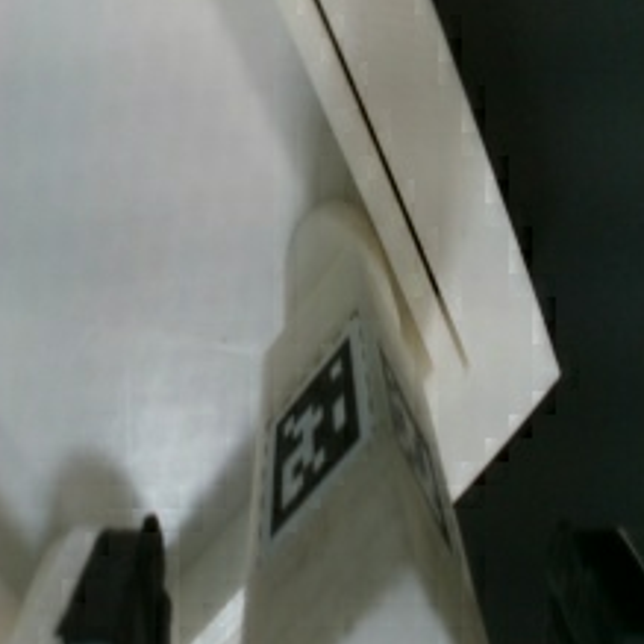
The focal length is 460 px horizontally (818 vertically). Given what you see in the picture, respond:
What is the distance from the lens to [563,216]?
0.496 ft

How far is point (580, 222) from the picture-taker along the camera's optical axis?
5.99 inches

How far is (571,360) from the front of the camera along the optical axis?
0.16 m

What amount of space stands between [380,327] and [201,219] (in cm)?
6.7

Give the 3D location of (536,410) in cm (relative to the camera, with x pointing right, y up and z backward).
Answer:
(7.8, -1.8, -16.8)

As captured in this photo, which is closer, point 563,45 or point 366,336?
point 366,336

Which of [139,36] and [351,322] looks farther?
[139,36]

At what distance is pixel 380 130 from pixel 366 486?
5.8cm

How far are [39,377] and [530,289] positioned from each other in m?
0.15

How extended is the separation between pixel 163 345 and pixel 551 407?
0.14 metres

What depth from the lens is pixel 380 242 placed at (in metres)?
0.13

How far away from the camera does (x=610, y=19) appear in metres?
0.14

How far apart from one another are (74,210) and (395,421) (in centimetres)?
10.7

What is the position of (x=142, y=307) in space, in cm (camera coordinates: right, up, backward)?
(-5.7, 0.3, -14.7)

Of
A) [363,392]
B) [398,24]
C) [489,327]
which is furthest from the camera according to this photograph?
[489,327]

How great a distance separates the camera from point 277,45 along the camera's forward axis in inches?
5.14

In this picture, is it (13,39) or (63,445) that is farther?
(63,445)

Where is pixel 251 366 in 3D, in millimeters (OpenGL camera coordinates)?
(-23, -8, -154)

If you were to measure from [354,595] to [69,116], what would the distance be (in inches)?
4.54

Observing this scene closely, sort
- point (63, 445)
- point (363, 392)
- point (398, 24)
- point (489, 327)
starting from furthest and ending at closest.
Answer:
point (63, 445), point (489, 327), point (398, 24), point (363, 392)

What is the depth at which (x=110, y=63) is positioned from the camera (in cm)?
12.9

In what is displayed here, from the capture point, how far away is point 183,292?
5.78 inches

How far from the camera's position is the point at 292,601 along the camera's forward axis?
71mm
